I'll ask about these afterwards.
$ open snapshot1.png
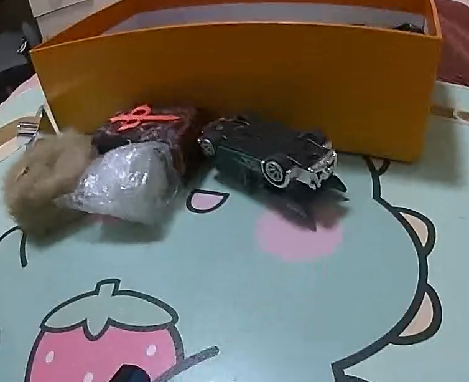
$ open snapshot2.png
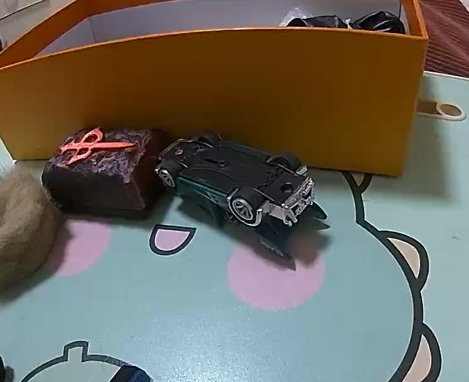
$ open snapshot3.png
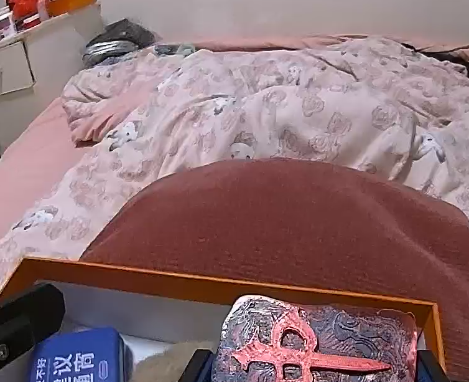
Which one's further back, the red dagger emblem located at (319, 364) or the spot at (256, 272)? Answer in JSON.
{"result": "spot at (256, 272)"}
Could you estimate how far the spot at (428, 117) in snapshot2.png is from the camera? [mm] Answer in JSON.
{"result_mm": 192}
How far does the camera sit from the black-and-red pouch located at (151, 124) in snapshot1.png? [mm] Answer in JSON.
{"result_mm": 185}
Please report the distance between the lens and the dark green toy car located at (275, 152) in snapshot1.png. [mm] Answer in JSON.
{"result_mm": 153}
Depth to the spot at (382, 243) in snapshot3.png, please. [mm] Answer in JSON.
{"result_mm": 220}
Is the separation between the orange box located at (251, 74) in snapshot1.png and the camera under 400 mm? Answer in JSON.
{"result": true}
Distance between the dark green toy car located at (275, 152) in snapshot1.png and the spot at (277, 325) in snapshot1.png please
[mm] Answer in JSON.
{"result_mm": 68}
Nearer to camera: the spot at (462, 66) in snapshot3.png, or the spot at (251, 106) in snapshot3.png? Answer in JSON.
{"result": "spot at (251, 106) in snapshot3.png"}
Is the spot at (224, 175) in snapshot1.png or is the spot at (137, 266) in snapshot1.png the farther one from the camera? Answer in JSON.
{"result": "spot at (224, 175) in snapshot1.png"}
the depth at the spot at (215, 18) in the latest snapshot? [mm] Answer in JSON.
{"result_mm": 1236}
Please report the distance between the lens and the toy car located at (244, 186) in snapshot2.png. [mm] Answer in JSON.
{"result_mm": 132}
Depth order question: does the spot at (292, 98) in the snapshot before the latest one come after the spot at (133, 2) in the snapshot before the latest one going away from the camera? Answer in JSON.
{"result": false}
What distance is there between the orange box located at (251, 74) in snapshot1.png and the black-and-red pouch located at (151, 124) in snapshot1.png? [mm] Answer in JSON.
{"result_mm": 53}
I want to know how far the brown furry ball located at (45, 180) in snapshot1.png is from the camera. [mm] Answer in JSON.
{"result_mm": 165}
